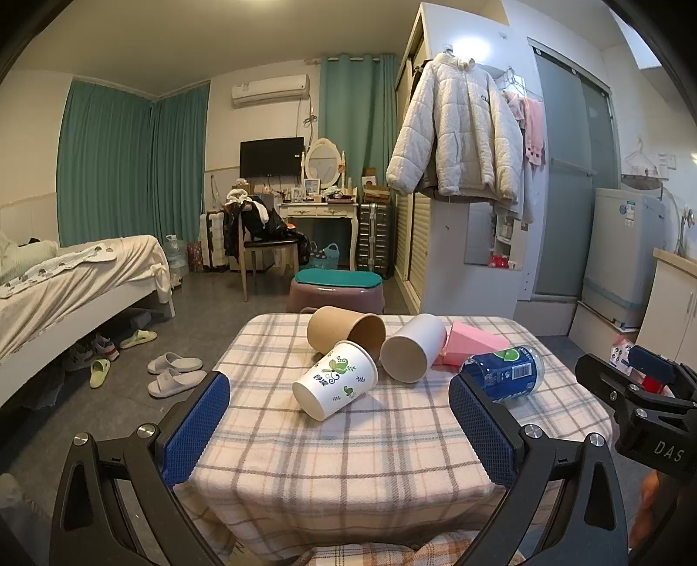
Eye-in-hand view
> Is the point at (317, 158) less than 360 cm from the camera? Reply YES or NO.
YES
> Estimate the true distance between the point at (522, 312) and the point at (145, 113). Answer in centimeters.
473 cm
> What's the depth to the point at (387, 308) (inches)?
75 in
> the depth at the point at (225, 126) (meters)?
2.50 m
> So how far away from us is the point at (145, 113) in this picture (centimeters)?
230 cm
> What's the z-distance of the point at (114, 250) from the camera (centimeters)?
109 cm
